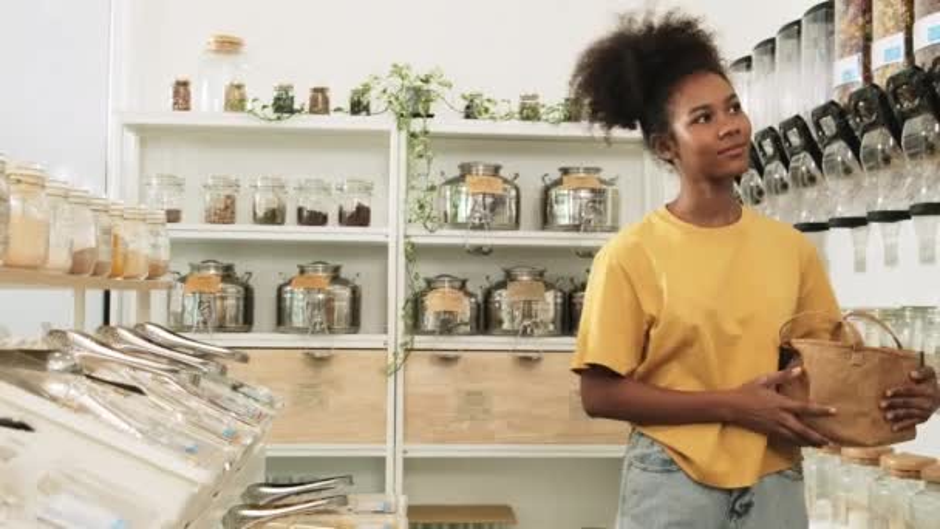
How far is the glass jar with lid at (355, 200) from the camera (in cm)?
354.7
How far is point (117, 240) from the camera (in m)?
2.145
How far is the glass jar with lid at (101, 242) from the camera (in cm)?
197.2
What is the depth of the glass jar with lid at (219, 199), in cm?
350.6
